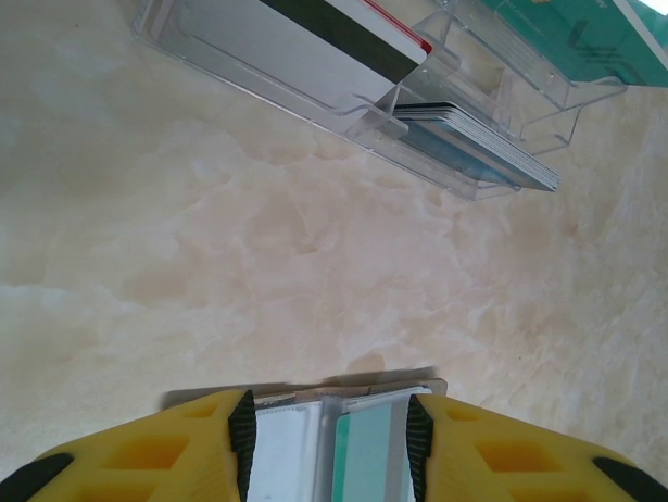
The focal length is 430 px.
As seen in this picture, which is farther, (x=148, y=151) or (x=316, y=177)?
(x=316, y=177)

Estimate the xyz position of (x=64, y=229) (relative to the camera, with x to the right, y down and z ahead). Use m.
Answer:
(-0.093, -0.007, 0.146)

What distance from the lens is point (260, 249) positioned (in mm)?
187

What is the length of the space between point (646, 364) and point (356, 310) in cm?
37.8

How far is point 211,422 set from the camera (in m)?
0.074

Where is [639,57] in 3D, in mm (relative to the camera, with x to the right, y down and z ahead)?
(126, -80, 178)

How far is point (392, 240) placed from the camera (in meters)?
0.228

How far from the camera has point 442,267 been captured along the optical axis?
0.251m

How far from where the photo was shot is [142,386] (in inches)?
6.46

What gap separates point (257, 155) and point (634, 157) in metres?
0.356

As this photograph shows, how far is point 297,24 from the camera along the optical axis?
0.148m

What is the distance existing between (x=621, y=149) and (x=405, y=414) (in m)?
0.298

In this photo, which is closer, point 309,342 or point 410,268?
point 309,342

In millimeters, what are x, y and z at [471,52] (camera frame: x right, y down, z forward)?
(80, -115, 250)

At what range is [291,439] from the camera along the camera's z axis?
0.637 ft

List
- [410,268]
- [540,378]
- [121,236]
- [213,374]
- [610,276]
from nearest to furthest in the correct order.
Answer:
1. [121,236]
2. [213,374]
3. [410,268]
4. [540,378]
5. [610,276]

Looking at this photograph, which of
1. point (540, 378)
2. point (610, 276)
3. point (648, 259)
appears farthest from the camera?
point (648, 259)

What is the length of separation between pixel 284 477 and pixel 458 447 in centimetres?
15.3

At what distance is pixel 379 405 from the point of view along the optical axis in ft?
0.713

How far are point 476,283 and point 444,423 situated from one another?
0.208 m

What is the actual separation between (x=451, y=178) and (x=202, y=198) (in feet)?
0.475

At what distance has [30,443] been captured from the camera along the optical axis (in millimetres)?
145

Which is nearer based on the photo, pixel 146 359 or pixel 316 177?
pixel 146 359
